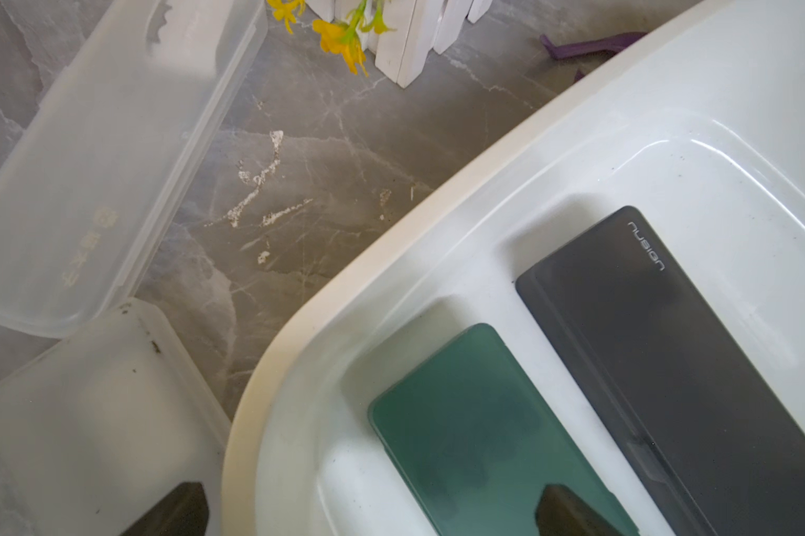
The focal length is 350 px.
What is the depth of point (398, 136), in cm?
21.2
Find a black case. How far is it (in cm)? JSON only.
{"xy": [759, 509], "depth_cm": 15.7}
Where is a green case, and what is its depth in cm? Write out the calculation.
Pixel: (476, 439)
Opposite edges: (437, 532), (570, 437)
Span in the image = √((570 - 437)² + (532 - 437)²) = 163 px
Actual span ≈ 7.0 cm
Distance = focal length · actual span / span in the image = 350 · 7.0 / 163 = 15.0 cm
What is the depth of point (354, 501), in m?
0.162
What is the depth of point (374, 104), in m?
0.216
